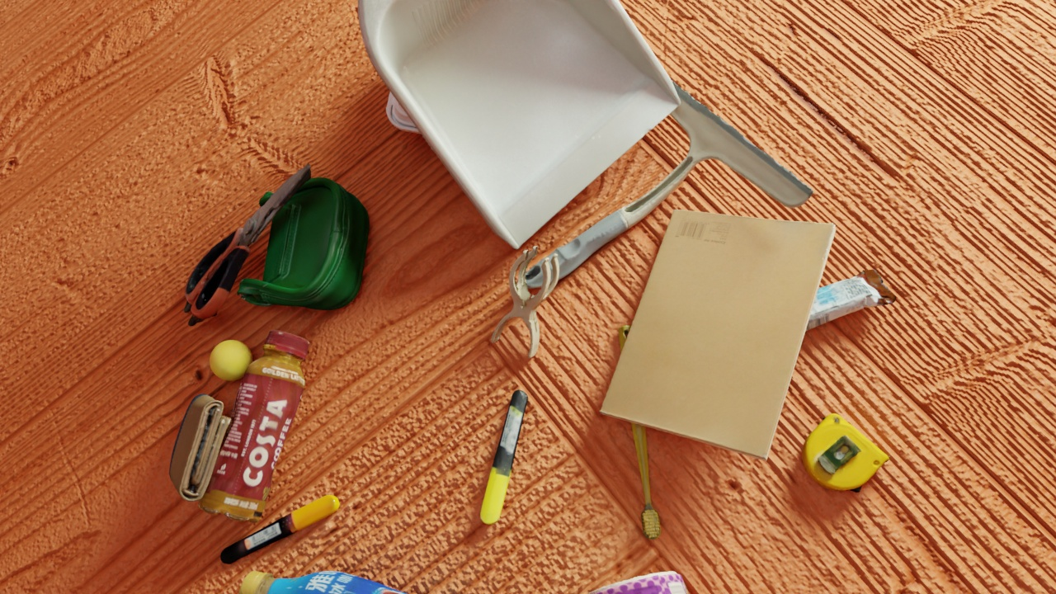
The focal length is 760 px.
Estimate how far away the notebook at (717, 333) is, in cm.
65.7
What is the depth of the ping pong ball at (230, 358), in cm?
74.9
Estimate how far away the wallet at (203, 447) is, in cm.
69.2
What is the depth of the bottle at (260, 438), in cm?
71.4
